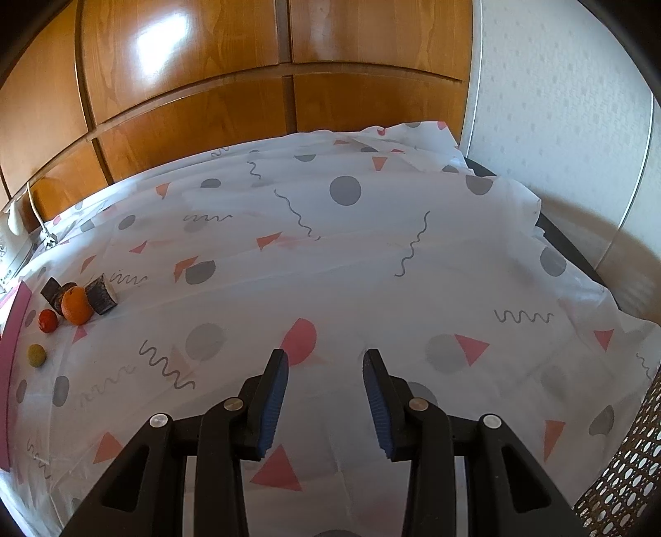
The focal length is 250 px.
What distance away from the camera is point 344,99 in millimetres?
367

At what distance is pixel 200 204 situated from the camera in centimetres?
28.5

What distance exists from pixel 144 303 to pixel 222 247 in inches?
3.67

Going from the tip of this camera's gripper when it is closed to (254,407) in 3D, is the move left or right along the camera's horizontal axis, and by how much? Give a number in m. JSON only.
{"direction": "left", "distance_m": 0.025}

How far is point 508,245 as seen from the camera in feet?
0.67

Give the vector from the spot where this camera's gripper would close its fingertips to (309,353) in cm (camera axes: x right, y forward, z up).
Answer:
(-1.1, 2.5, -0.4)

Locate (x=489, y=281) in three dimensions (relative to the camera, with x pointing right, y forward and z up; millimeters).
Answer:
(143, 189, 6)

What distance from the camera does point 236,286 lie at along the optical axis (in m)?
0.19

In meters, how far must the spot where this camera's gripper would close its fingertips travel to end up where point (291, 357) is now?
0.03

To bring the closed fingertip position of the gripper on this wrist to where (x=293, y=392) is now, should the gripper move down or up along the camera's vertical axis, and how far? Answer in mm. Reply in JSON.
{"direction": "down", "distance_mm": 23}

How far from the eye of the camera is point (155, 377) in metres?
0.14

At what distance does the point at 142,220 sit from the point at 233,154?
0.19m

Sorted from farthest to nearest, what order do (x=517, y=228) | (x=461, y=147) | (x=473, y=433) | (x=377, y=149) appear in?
1. (x=461, y=147)
2. (x=377, y=149)
3. (x=517, y=228)
4. (x=473, y=433)

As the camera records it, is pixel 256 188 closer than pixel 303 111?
Yes

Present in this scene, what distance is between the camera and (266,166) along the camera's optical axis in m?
0.30

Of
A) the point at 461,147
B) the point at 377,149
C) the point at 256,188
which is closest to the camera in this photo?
the point at 256,188

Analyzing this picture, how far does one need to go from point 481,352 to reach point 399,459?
0.403 ft

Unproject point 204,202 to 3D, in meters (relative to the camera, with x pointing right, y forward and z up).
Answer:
(-0.155, 0.286, 0.110)

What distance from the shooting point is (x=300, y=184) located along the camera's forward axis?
9.69 inches

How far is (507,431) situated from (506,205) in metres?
0.23

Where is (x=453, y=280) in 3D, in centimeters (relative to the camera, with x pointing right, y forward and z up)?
(10.5, 19.0, 0.6)

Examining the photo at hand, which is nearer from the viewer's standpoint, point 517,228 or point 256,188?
point 517,228

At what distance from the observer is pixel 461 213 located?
0.705 feet

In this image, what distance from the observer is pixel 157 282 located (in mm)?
202

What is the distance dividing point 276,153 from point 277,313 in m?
0.31

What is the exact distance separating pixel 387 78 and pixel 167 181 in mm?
436

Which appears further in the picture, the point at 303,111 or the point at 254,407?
the point at 303,111
